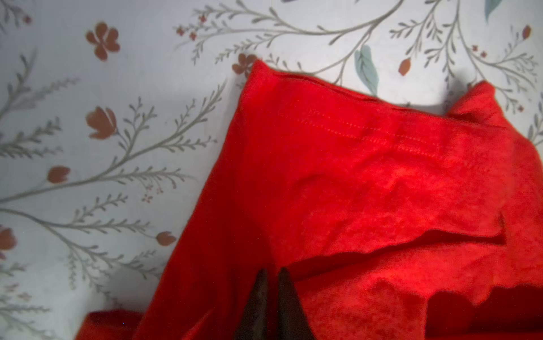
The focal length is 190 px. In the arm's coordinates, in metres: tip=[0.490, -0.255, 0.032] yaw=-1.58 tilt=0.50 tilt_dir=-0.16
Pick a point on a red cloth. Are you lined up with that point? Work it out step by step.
Red cloth: at (364, 193)
Where the gripper would land: (270, 280)
Offset right in the image ≈ 0.053 m
Offset up in the image ≈ 0.038 m
Image right, in the arm's axes = (cos(yaw), sin(yaw)) = (cos(-1.58), sin(-1.58)) = (-0.009, -1.000)
Image up, in the arm's axes = (-sin(yaw), cos(yaw)) = (1.000, -0.009)
Move = offset right · image right + offset up · image up = 0.053 · (-0.009, -1.000) + 0.038 · (1.000, -0.009) = (0.038, -0.053) m
Target = tip + move = (0.490, -0.255) + (0.038, -0.053) = (0.528, -0.308) m
Distance to move = √(0.038² + (-0.053)²) = 0.065 m
Lined up (within 0.02 m)? 0.065 ≥ 0.02, so no
